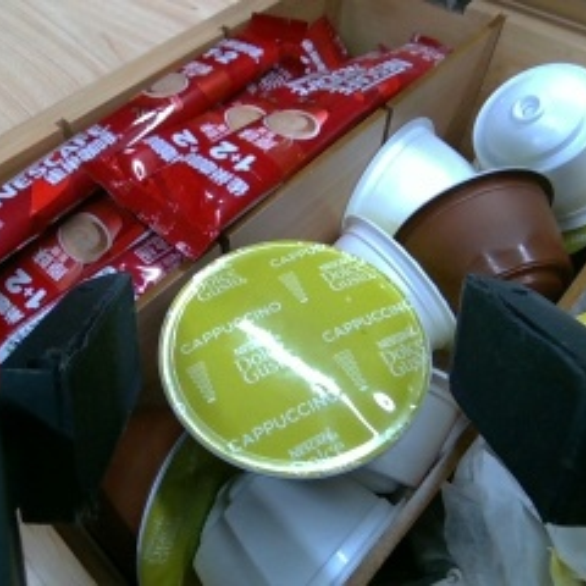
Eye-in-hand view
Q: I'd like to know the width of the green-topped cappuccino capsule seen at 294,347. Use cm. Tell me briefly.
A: The width across the green-topped cappuccino capsule seen at 294,347 works out to 5.0 cm.
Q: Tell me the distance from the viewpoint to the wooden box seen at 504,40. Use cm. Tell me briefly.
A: Looking through the camera, the wooden box seen at 504,40 is about 18.8 cm away.
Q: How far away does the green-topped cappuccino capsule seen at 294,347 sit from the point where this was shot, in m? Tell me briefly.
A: Looking through the camera, the green-topped cappuccino capsule seen at 294,347 is about 0.103 m away.
